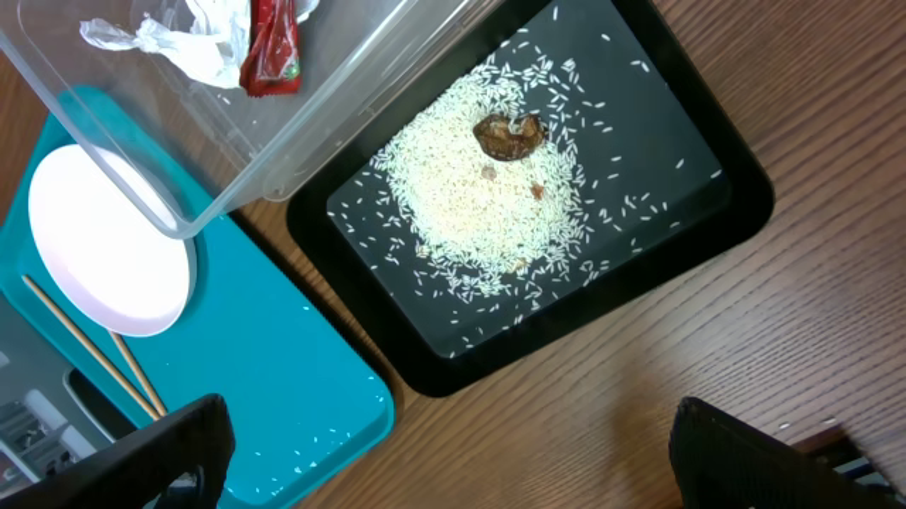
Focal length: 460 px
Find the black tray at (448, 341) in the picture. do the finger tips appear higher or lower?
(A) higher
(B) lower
(B)
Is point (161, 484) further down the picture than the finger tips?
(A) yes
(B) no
(A)
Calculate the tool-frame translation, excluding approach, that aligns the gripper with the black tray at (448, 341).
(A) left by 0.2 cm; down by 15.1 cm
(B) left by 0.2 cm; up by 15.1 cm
(A)
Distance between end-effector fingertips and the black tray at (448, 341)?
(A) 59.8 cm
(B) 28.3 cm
(B)
